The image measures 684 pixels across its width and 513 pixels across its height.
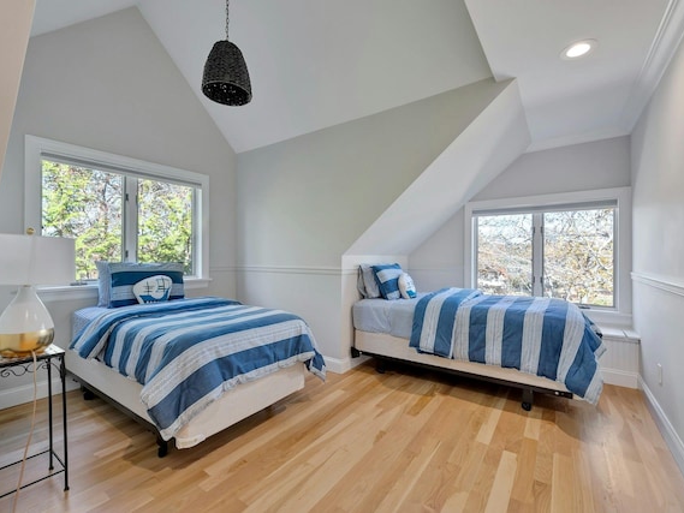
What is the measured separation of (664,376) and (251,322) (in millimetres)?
2754

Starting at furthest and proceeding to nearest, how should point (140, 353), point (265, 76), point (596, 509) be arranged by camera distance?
point (265, 76) > point (140, 353) > point (596, 509)

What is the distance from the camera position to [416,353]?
9.62ft

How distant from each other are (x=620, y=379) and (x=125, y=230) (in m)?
4.72

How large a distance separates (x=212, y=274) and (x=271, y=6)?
8.86 ft

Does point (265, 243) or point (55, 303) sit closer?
point (55, 303)

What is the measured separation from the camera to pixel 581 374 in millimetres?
2198

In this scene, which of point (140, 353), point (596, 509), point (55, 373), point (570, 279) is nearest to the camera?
point (596, 509)

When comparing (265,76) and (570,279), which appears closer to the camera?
(265,76)

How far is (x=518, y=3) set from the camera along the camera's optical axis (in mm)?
1679

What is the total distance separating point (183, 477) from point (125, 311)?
121cm

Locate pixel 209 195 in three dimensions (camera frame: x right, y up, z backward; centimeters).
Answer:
(-153, 71, -377)

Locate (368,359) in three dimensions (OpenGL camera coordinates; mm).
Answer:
(287, -1119, -3510)

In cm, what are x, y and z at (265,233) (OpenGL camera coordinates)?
(-89, 26, -375)

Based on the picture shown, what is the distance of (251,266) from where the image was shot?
12.8ft

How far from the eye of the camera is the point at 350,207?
306 centimetres

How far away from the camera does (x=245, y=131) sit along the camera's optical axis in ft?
12.0

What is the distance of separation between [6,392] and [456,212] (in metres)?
4.57

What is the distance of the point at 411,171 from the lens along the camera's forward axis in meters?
2.73

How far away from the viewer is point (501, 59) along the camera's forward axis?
2.13 m

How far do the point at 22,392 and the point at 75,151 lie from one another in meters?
1.91

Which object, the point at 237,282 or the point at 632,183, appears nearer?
the point at 632,183

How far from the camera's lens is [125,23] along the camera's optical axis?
3.00 meters
